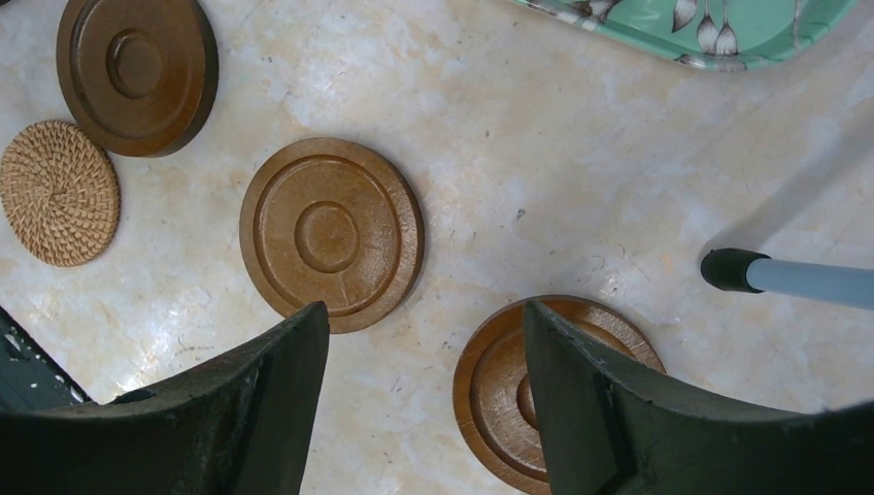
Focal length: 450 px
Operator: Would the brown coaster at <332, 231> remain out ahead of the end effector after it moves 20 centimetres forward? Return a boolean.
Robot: false
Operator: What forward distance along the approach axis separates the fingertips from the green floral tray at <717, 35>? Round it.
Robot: 12 centimetres
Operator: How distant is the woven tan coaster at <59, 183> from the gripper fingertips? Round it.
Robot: 30 centimetres
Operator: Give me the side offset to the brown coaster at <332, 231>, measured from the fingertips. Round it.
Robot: 6 centimetres to the left
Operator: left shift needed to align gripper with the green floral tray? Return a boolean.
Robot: false
